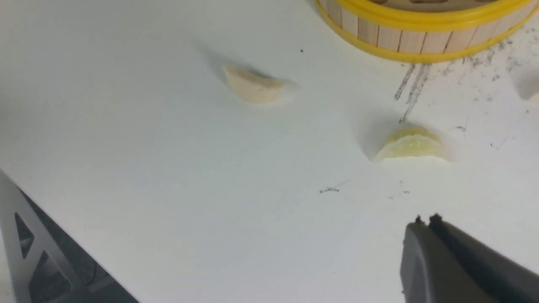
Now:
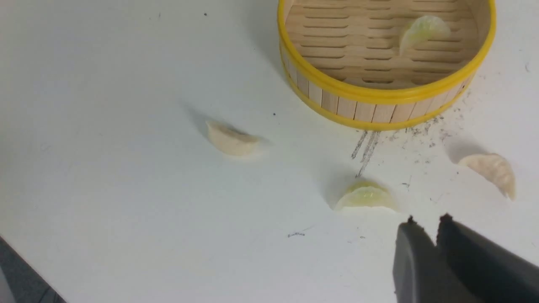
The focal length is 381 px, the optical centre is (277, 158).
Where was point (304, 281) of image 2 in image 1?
[340, 242]
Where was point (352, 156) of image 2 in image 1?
[395, 97]
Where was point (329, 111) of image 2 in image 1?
[367, 43]
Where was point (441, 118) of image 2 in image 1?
[509, 43]
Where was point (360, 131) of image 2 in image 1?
[406, 65]
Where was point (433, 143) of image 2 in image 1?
[498, 75]
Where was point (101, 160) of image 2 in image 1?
[119, 114]
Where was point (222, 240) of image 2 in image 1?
[250, 198]
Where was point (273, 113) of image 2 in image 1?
[301, 50]
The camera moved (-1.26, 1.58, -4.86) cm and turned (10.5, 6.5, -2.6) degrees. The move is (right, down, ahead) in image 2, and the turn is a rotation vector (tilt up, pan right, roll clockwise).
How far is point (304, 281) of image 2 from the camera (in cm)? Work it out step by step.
In image 1: (340, 242)
Lens distortion: small
With the camera's turn undone = (340, 242) rotated by (-10.5, -6.5, 2.6) degrees = (293, 320)
Shift in y = 320 − 281 = 39 px
Pixels from centre = 320 − 158 = 162 px
Depth = (focal length × move down − pixels from centre × move ahead) ÷ shift = (381 × 1.58 − 162 × (-4.86)) ÷ 39 = (601.98 − (-787.32)) ÷ 39 = 1389.3 ÷ 39 = 35.6 cm
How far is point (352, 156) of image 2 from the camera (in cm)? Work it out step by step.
In image 1: (395, 97)
Lens distortion: small
With the camera's turn undone = (395, 97) rotated by (-10.5, -6.5, 2.6) degrees = (349, 172)
Shift in y = 172 − 156 = 16 px
Pixels from centre = 172 − 158 = 14 px
Depth = (focal length × move down − pixels from centre × move ahead) ÷ shift = (381 × 1.58 − 14 × (-4.86)) ÷ 16 = (601.98 − (-68.04)) ÷ 16 = 670.02 ÷ 16 = 41.9 cm
